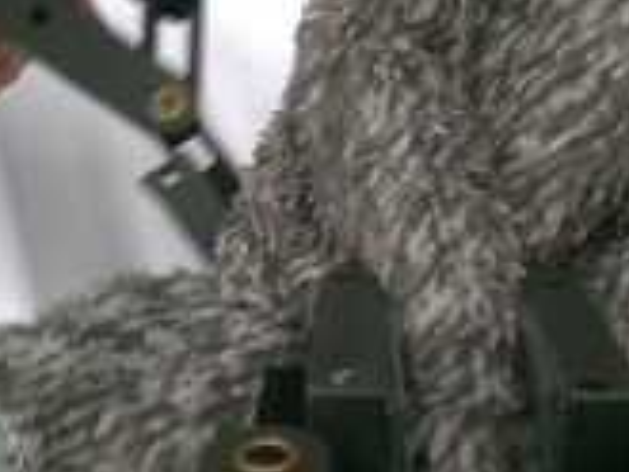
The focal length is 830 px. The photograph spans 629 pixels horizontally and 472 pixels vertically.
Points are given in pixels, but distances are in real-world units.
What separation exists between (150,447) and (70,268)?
17.4 centimetres

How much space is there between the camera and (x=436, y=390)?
0.08 meters

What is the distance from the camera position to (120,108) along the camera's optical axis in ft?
0.45

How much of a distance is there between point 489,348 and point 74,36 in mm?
86

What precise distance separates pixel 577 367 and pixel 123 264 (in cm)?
19.5

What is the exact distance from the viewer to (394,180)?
0.301 ft

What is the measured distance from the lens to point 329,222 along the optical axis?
98 mm

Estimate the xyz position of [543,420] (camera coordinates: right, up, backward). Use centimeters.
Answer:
(2.1, -1.7, -7.5)

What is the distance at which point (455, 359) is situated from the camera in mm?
81

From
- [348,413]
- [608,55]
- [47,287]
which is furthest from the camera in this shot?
[47,287]

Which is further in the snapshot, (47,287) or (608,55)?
(47,287)

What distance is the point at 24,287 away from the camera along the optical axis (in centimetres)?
24.9

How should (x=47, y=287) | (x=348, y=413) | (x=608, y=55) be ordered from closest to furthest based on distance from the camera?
(x=348, y=413), (x=608, y=55), (x=47, y=287)

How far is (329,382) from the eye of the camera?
0.234 feet

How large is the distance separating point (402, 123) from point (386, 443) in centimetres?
3.8

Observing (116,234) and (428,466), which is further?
(116,234)

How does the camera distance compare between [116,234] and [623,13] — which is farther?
[116,234]

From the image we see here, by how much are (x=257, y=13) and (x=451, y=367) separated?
0.23m

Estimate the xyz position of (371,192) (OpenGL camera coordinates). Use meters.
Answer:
(0.007, 0.005, -0.093)

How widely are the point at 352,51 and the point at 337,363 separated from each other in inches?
1.58

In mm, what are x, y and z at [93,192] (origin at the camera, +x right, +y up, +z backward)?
(-68, 13, -262)

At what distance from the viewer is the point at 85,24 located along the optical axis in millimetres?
132

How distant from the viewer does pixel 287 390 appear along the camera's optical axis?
0.280ft
